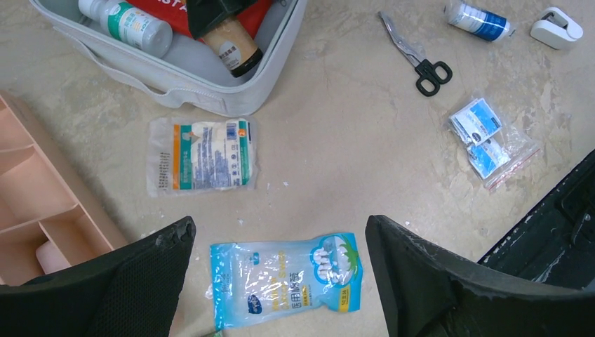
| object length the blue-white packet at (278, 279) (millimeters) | 174 |
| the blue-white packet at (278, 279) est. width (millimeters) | 81 |
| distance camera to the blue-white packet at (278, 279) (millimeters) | 342 |
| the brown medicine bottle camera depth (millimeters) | 322 |
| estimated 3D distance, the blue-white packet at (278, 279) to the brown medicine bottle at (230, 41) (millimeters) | 266 |
